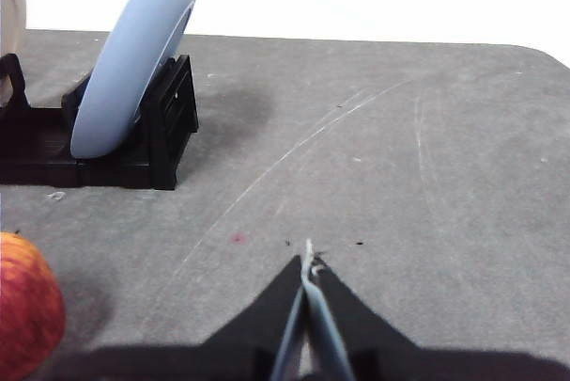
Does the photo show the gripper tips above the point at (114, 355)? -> yes
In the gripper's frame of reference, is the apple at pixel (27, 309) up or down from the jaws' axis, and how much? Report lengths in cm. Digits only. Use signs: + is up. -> -5.4
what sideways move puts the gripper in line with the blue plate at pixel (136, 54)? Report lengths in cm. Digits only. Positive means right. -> -10.8
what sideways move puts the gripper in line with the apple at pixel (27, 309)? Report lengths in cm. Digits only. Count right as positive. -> -13.1
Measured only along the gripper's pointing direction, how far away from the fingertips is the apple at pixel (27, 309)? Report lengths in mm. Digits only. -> 49
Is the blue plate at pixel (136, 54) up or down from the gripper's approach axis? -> up
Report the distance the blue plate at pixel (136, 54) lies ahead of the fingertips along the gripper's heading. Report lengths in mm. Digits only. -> 167
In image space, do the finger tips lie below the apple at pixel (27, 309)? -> no
